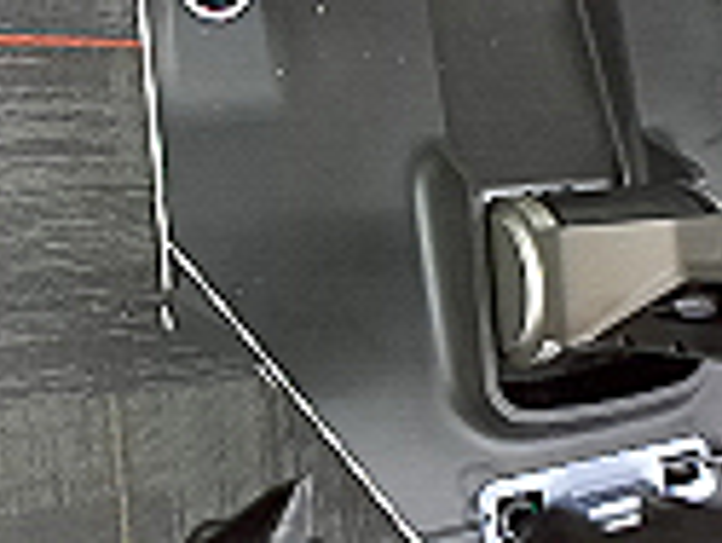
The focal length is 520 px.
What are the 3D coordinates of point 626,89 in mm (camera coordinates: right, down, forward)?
(249, -170, 480)

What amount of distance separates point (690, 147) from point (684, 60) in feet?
0.28

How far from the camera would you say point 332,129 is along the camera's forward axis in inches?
16.05

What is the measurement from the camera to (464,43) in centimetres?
48.4

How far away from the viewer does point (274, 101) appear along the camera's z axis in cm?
40.0

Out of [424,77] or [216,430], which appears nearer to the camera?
[424,77]

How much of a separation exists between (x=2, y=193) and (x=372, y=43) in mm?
471

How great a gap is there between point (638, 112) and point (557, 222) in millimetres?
201

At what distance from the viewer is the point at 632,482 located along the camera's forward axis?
429 millimetres

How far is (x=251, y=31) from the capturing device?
1.302 ft

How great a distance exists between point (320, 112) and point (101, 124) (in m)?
0.36

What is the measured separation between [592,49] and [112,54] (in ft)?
1.77

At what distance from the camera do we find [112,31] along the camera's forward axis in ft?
2.08

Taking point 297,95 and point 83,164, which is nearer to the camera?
point 297,95

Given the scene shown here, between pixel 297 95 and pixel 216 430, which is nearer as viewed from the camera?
pixel 297 95

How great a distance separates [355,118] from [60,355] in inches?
18.47

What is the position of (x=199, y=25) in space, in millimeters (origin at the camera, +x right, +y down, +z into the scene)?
(-119, -181, 389)

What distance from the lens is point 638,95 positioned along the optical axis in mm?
475

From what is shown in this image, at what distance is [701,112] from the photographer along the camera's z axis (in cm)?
48.9

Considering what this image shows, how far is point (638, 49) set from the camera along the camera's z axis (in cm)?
48.0

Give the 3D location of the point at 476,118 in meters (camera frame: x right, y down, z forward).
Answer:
(0.105, -0.138, 0.469)
